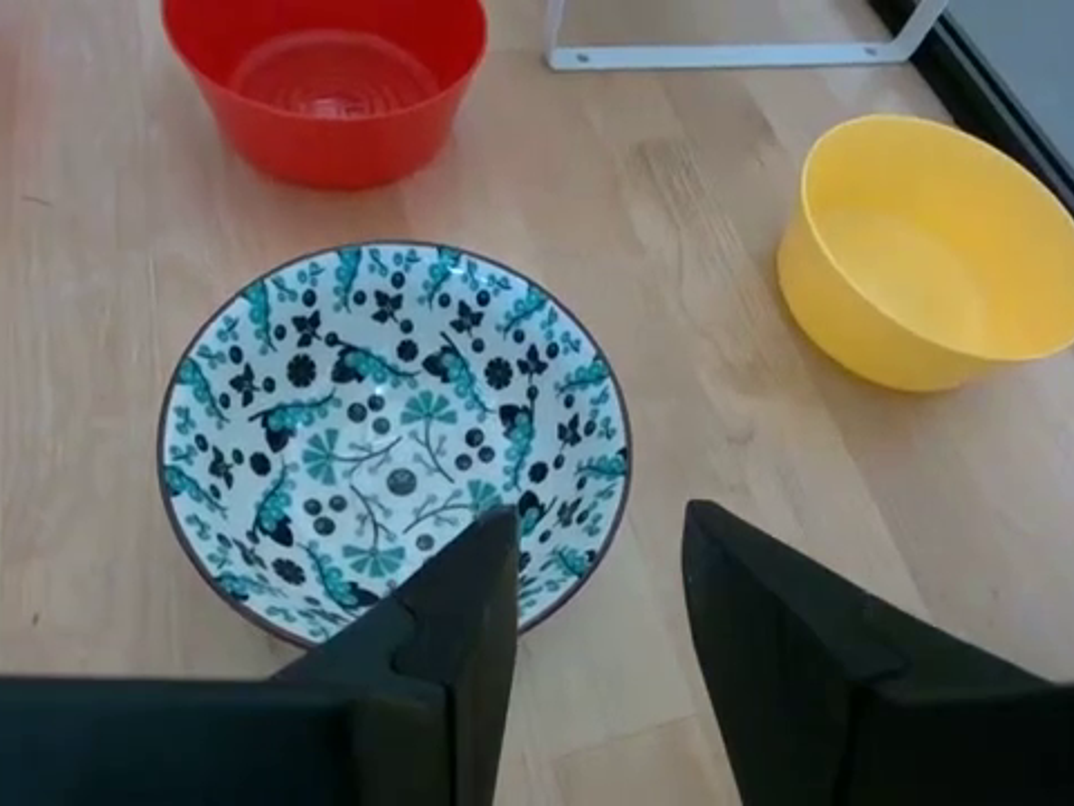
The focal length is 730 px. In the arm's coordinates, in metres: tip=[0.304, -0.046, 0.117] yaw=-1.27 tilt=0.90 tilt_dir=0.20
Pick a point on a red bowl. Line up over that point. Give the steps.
Red bowl: at (325, 79)
Where the gripper would land: (505, 684)
Offset right in the picture ≈ -0.087 m
Offset up in the picture ≈ 0.247 m
Picture right, in the arm's axes = (cos(yaw), sin(yaw)) = (cos(-1.27), sin(-1.27)) = (0.296, -0.955)
Picture up, in the arm's axes = (-sin(yaw), cos(yaw)) = (0.955, 0.296)
Move = offset right * picture right + offset up * picture up = -0.087 * (0.296, -0.955) + 0.247 * (0.955, 0.296) = (0.210, 0.156) m
New position = tip + move = (0.304, -0.046) + (0.210, 0.156) = (0.514, 0.110) m
Distance to move = sqrt(0.210^2 + 0.156^2) = 0.262 m
Lined up before the move (within 0.02 m)? 0.262 >= 0.02, so no
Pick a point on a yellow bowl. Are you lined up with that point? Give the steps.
Yellow bowl: at (936, 249)
Where the gripper would land: (505, 684)
Offset right in the picture ≈ 0.188 m
Offset up in the picture ≈ 0.189 m
Picture right, in the arm's axes = (cos(yaw), sin(yaw)) = (cos(-1.27), sin(-1.27)) = (0.296, -0.955)
Picture up, in the arm's axes = (-sin(yaw), cos(yaw)) = (0.955, 0.296)
Move = offset right * picture right + offset up * picture up = 0.188 * (0.296, -0.955) + 0.189 * (0.955, 0.296) = (0.236, -0.124) m
New position = tip + move = (0.304, -0.046) + (0.236, -0.124) = (0.540, -0.170) m
Distance to move = sqrt(0.236^2 + (-0.124)^2) = 0.267 m
Lined up (within 0.02 m)? 0.267 >= 0.02, so no
